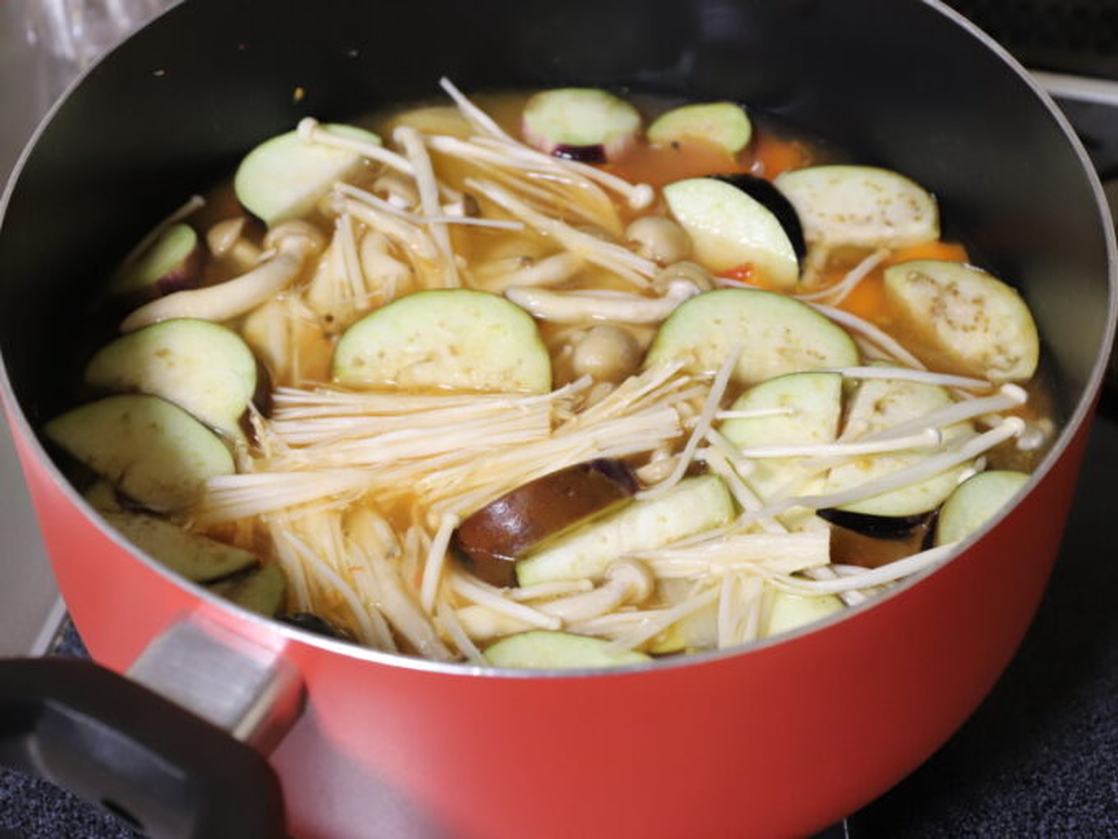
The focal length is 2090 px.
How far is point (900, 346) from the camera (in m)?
0.477
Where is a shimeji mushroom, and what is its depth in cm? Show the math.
Position in the image: (240, 287)
Edge pixels: (122, 331), (323, 241)
Apparent span = √((323 - 122)² + (331 - 241)²) = 220 px
Physical span ≈ 5.0 cm
Distance = focal length · physical span / apparent span = 2090 · 5.0 / 220 = 47.5 cm
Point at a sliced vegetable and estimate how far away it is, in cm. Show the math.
Position in the image: (446, 346)
Edge pixels: (337, 344), (546, 349)
Apparent span = √((546 - 337)² + (349 - 344)²) = 209 px
Physical span ≈ 4.6 cm
Distance = focal length · physical span / apparent span = 2090 · 4.6 / 209 = 46.0 cm
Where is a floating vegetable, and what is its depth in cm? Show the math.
Position in the image: (540, 515)
Edge pixels: (461, 558), (628, 469)
Apparent span = √((628 - 461)² + (558 - 469)²) = 189 px
Physical span ≈ 3.8 cm
Distance = focal length · physical span / apparent span = 2090 · 3.8 / 189 = 42.0 cm
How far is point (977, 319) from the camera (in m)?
0.479
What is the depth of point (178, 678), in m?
0.344
